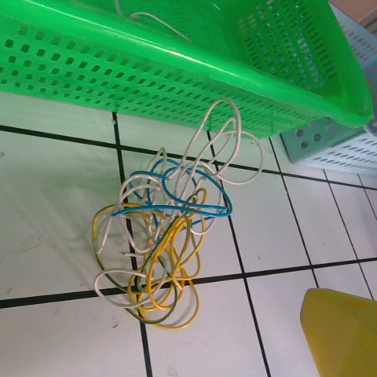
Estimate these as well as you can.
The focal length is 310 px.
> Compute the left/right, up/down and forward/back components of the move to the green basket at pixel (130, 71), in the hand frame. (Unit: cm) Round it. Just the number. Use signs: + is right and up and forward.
(-1, 6, 11)
